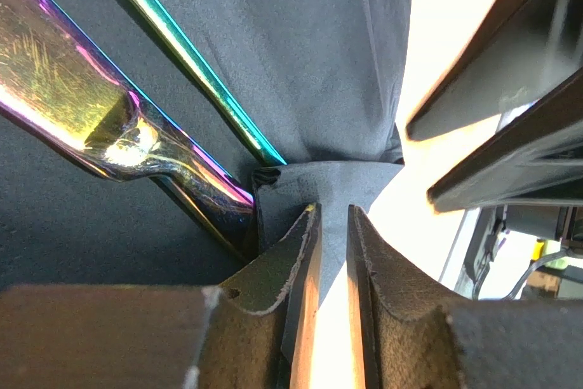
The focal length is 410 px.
> Relative to the TCP, is the broad rainbow handle near (3,37) off to the right? (yes/no)
no
> Give me the range from the camera to the broad rainbow handle near (3,37).
about 7.1 cm
